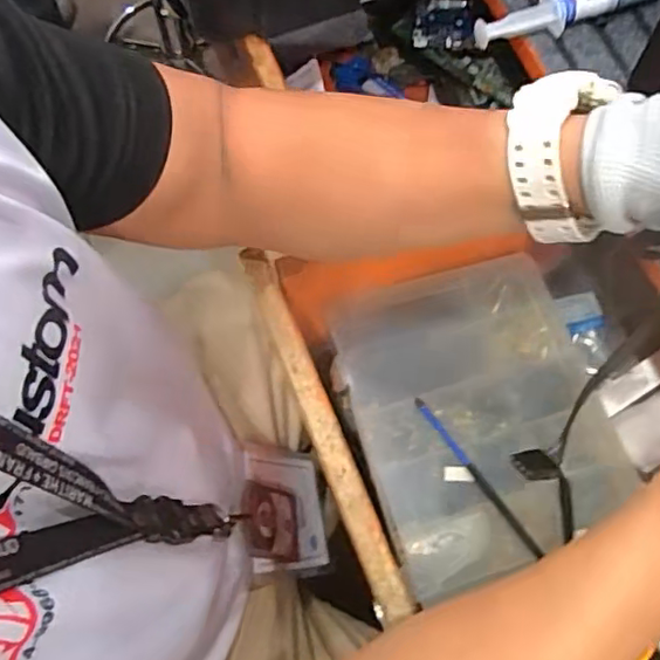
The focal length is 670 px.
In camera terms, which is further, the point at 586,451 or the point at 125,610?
the point at 586,451

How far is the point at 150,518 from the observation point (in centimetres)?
37.1

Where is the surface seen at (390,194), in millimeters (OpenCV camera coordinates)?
(31, -69, 340)

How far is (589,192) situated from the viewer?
274 millimetres

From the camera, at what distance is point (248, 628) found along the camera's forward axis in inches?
21.24

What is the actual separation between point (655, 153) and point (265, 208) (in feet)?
0.667

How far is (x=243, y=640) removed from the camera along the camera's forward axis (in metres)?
0.533

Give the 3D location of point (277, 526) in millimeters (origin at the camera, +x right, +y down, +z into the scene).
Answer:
(-42, 160, 551)

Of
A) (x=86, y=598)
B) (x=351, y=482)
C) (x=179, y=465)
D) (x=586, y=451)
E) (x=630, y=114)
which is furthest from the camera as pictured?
(x=586, y=451)

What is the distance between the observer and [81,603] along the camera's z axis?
0.989 ft

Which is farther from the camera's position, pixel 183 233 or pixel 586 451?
pixel 586 451

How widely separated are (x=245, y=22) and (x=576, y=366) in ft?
1.208

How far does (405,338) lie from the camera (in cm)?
52.6

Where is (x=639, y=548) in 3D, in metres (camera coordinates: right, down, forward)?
(0.140, 0.099, 0.300)

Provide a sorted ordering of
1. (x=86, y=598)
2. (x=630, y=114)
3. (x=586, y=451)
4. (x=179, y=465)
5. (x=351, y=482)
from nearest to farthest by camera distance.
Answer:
(x=630, y=114) → (x=86, y=598) → (x=351, y=482) → (x=179, y=465) → (x=586, y=451)

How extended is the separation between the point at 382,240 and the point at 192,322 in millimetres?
316

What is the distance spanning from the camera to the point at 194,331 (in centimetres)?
63.6

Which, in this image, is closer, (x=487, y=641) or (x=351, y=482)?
(x=487, y=641)

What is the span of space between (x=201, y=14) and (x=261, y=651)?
48.7cm

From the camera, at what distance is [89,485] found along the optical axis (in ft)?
1.030

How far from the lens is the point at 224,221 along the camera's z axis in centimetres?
39.4

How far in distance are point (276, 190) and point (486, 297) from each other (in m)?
0.256

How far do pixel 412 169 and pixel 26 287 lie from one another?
0.598ft
